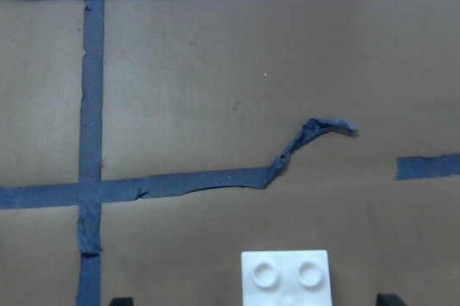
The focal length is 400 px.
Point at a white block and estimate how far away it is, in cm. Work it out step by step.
Position in the image: (286, 292)
Edges: (243, 299), (330, 296)
Size in pixels = √((330 − 243)² + (299 − 296)²) = 87 px
Real size ≈ 3.2 cm
Distance = focal length × real size / size in pixels = 400 × 3.2 / 87 = 14.7 cm
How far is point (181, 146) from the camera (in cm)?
18.0
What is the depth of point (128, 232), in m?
0.169
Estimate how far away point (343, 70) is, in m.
0.189
